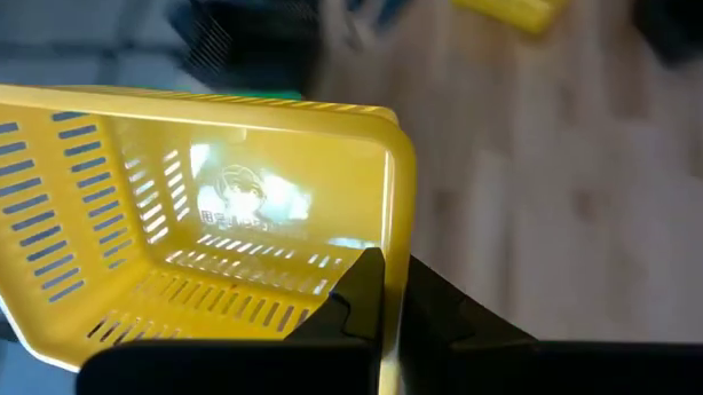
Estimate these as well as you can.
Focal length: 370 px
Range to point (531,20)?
43.3 centimetres
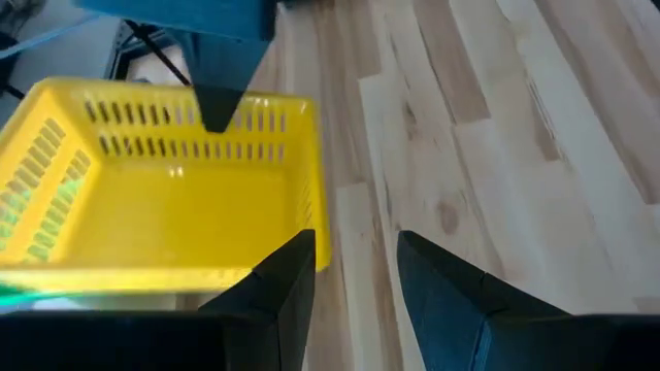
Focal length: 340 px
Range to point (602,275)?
27.1 centimetres
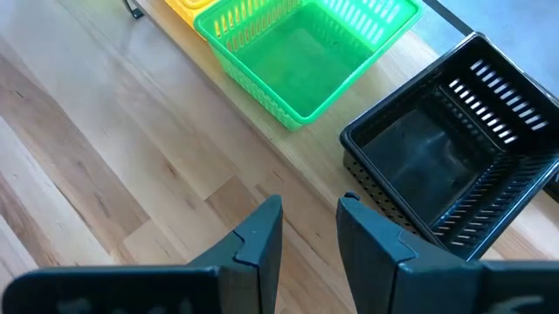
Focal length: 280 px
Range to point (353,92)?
26.8 centimetres
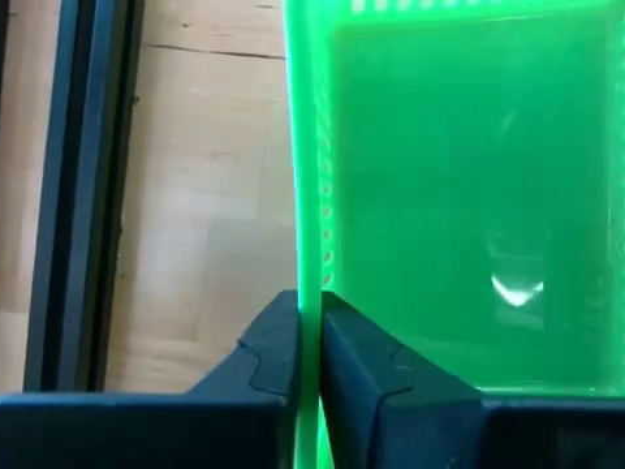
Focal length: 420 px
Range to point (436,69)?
14.8 centimetres
